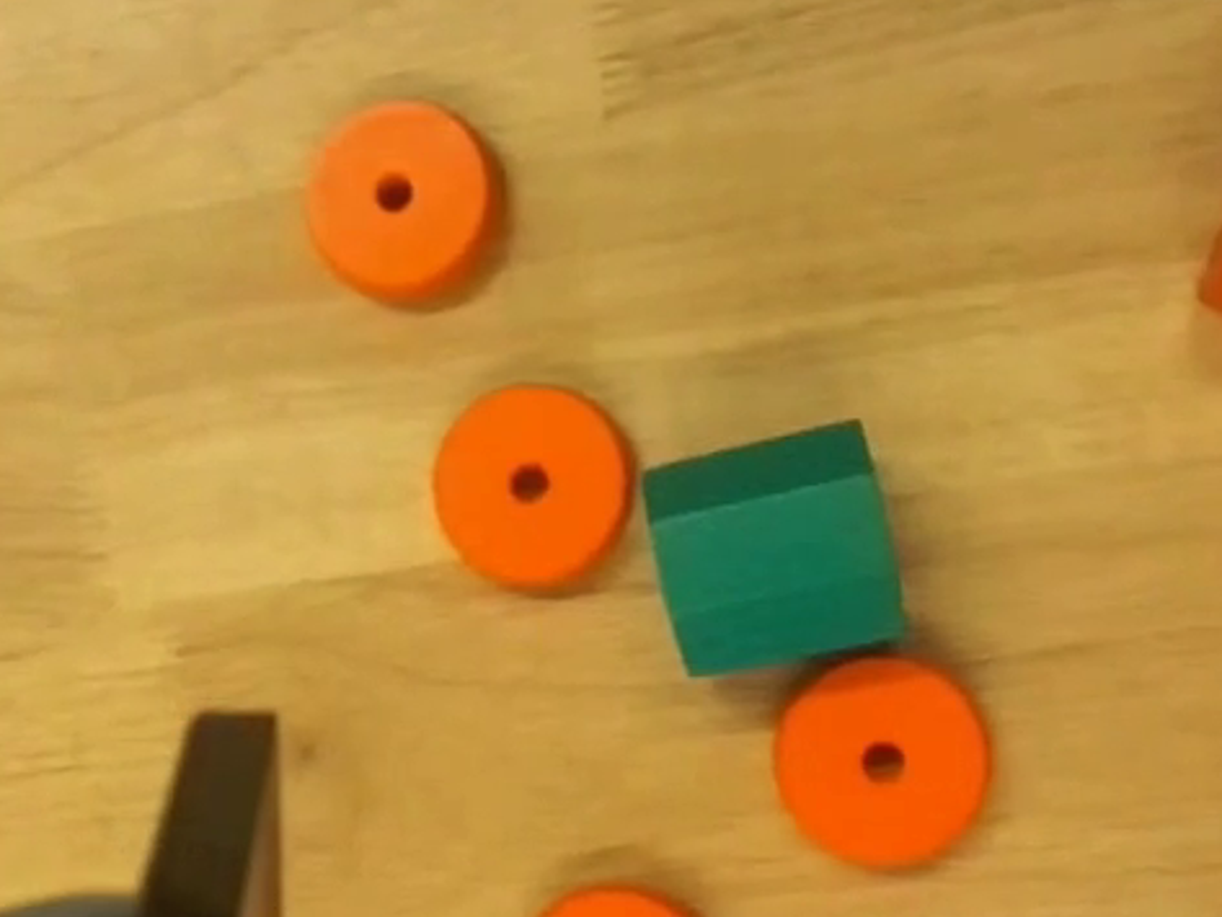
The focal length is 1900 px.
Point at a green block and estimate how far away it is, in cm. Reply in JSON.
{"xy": [768, 512], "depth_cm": 31.0}
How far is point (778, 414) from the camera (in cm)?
34.7
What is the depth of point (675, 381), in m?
0.351
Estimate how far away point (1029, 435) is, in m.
0.337
